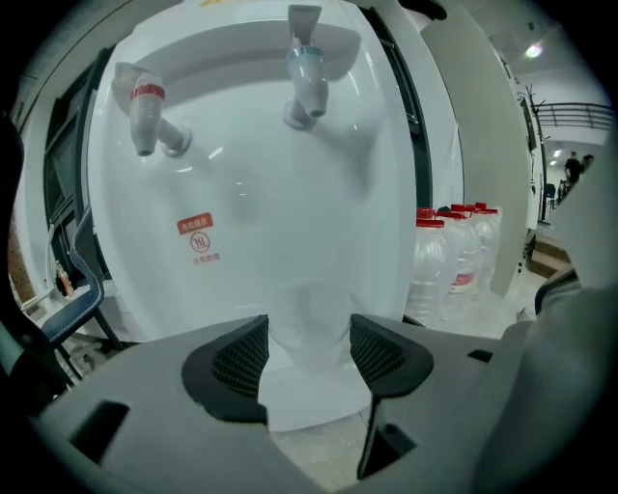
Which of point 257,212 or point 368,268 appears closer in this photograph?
point 257,212

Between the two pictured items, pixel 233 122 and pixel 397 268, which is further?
pixel 397 268

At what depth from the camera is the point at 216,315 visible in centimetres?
13.1

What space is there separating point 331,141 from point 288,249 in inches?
4.22

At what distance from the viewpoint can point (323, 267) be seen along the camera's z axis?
0.473 feet

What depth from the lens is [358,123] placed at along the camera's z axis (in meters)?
0.109

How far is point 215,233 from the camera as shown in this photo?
0.113 meters

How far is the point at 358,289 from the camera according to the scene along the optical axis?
15.9cm

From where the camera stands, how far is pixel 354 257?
0.149 metres

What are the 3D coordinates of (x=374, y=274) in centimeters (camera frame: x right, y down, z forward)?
(7.7, 3.3, 15.8)

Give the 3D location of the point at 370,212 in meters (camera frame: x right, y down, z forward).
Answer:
(0.063, -0.034, 0.138)

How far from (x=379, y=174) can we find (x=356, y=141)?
0.039 m

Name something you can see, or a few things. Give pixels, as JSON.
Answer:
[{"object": "white water dispenser", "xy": [252, 192]}, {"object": "red-capped tap", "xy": [145, 103]}, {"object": "blue-capped tap", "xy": [307, 83]}, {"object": "clear plastic cup", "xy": [310, 332]}]

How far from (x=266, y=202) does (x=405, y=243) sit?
15.7cm

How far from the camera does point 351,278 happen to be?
0.154 metres

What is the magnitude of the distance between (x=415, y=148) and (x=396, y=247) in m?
1.237

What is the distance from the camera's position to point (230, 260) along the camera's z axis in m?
0.121

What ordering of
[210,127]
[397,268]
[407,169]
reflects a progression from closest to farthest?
[210,127] < [407,169] < [397,268]
